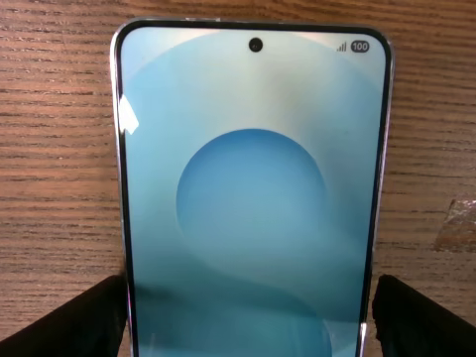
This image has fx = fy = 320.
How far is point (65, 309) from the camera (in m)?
0.070
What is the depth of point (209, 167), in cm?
8.2
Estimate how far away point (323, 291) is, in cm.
9.0
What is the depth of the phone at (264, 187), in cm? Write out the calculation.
Real size ≈ 6.8 cm
Edges: (120, 187), (379, 187)
Apparent size = 379 - 120 = 259 px
Depth = focal length × real size / apparent size = 320 × 6.8 / 259 = 8.4 cm
